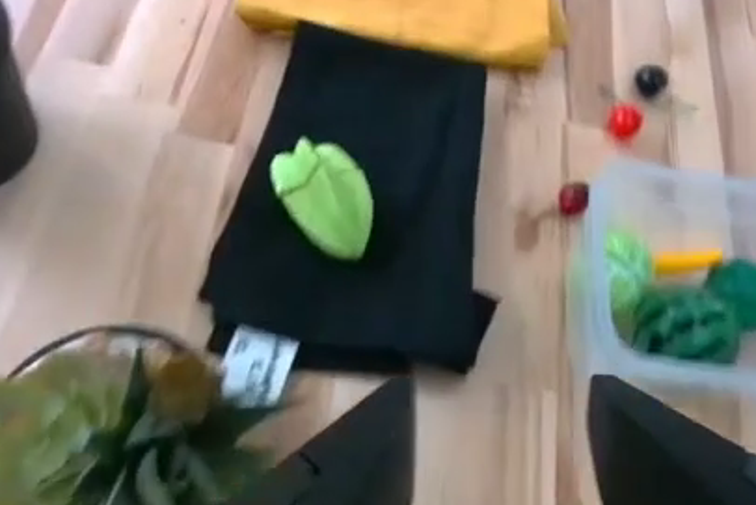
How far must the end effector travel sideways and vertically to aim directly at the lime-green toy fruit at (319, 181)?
left by 9.0 centimetres, up by 0.2 centimetres

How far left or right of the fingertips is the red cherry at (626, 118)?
right by 11.2 centimetres

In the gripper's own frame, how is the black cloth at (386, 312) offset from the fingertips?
left by 5.3 centimetres, down by 7.1 centimetres, forward by 23.3 centimetres

